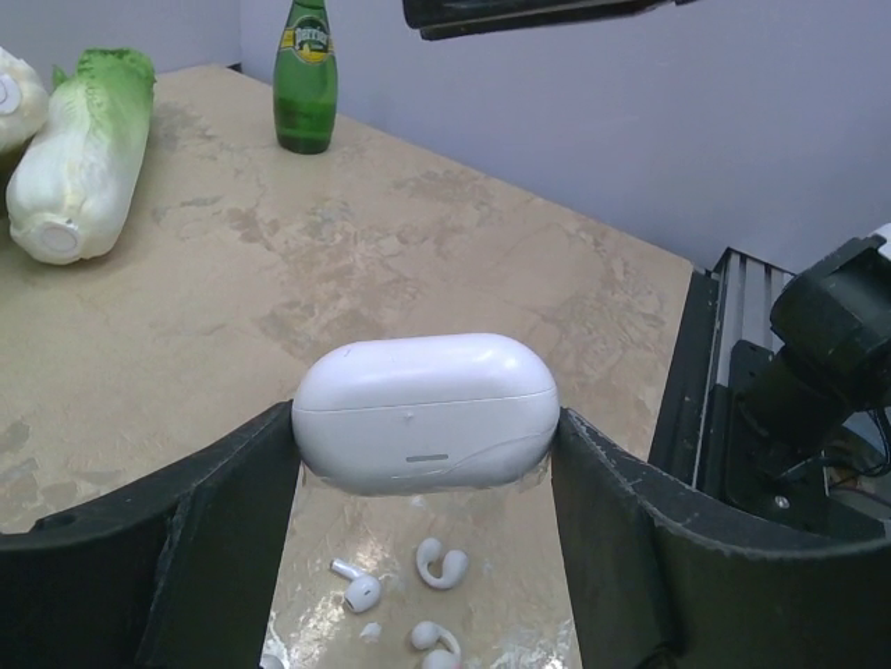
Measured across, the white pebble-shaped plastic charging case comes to 1.5 inches.
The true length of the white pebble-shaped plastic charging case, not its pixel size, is 2.5 inches.
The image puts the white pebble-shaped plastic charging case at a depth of 5.0 inches.
